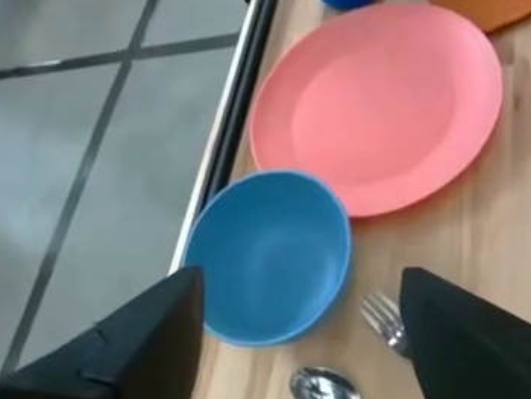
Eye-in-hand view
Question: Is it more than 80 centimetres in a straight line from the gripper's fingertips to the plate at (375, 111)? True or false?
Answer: false

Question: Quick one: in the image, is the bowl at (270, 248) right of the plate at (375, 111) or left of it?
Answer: left

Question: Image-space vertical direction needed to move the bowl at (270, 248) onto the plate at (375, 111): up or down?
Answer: up

